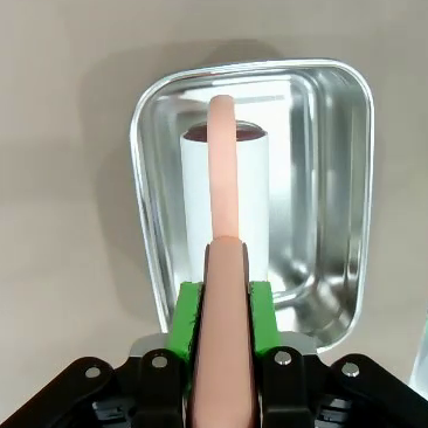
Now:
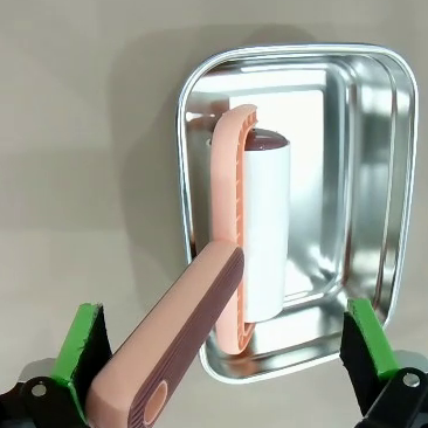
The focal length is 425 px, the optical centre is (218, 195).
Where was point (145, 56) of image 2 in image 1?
[115, 73]
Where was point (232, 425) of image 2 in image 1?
hidden
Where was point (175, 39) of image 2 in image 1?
[143, 56]
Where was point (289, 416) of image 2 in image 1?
hidden
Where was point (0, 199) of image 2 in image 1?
out of view
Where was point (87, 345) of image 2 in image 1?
on the gripper
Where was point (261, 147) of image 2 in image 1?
moved
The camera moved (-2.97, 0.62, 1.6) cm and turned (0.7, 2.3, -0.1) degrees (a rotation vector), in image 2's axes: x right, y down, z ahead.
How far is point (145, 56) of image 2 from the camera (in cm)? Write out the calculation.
Match in image 1: (115, 73)
Lens distortion: too large to triangulate
Depth by eye ≈ 21.5 cm
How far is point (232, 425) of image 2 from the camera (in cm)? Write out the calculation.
Match in image 1: hidden, so can't triangulate
Depth by eye ≈ 32.5 cm
